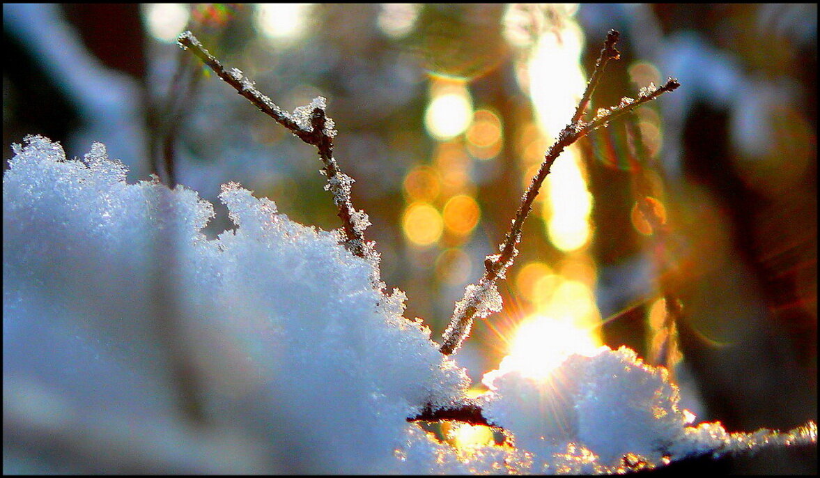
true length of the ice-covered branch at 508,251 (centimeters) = 10.0
